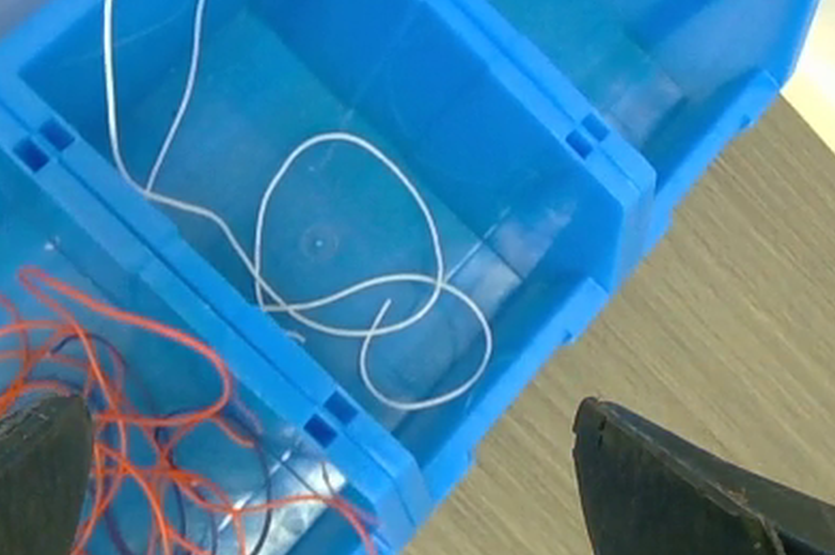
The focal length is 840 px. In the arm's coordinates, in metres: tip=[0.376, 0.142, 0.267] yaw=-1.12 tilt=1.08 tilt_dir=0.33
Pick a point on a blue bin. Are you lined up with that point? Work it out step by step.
Blue bin: at (332, 35)
Spot straight below the gripper: (212, 456)
Gap right in the picture ~ 0.044 m
Gap up in the picture ~ 0.190 m
Picture right, in the arm's axes = (cos(yaw), sin(yaw)) = (cos(-1.12), sin(-1.12)) = (0.436, -0.900)
Picture up, in the arm's axes = (-sin(yaw), cos(yaw)) = (0.900, 0.436)
Move = gap right * picture right + gap up * picture up = 0.044 * (0.436, -0.900) + 0.190 * (0.900, 0.436) = (0.190, 0.043) m
Goal = tip + move = (0.376, 0.142) + (0.190, 0.043) = (0.566, 0.185) m
Length of the move = sqrt(0.190**2 + 0.043**2) = 0.195 m
Lined up (within 0.02 m)? 0.195 >= 0.02, so no
